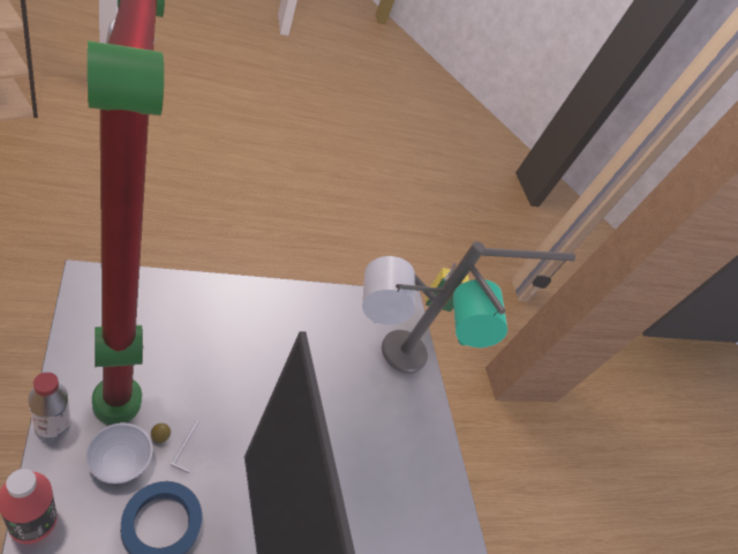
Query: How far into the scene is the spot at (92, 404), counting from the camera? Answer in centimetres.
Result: Maybe 88.7 centimetres.
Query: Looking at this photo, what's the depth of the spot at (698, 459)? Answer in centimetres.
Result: Its depth is about 216.7 centimetres.
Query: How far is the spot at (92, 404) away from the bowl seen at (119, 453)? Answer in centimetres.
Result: The distance is about 8.6 centimetres.
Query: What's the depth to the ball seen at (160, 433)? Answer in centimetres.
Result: It's roughly 89.3 centimetres from the lens.
